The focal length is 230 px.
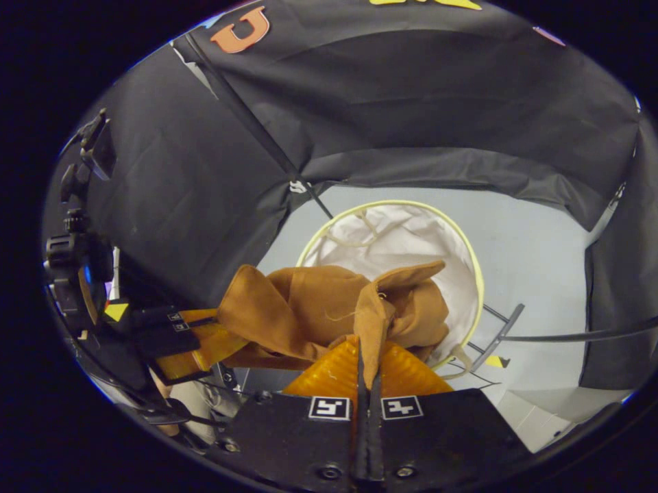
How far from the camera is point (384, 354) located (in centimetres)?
11.2

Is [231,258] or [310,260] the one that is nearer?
[310,260]

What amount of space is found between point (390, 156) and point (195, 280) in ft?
3.957

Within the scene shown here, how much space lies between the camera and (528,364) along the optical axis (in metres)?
0.380

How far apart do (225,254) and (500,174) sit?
143.5 centimetres

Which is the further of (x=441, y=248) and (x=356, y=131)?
(x=356, y=131)

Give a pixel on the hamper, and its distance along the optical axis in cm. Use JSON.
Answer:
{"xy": [406, 233], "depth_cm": 43.3}

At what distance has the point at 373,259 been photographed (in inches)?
20.73

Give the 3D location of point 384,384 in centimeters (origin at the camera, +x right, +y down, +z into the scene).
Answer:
(2.3, 7.4, 8.3)

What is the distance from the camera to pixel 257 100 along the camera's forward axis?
71.9cm

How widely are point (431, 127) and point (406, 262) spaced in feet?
1.938

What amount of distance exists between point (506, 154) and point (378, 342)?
94.2cm

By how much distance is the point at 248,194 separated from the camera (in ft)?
3.628

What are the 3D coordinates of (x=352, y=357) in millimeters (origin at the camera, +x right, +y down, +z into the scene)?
(11, 72, 112)

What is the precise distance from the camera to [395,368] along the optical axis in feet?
0.317

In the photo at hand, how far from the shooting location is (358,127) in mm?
777

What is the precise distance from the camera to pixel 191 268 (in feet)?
3.417

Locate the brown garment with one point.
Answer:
[330,309]

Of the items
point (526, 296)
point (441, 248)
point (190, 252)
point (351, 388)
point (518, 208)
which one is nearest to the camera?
point (351, 388)
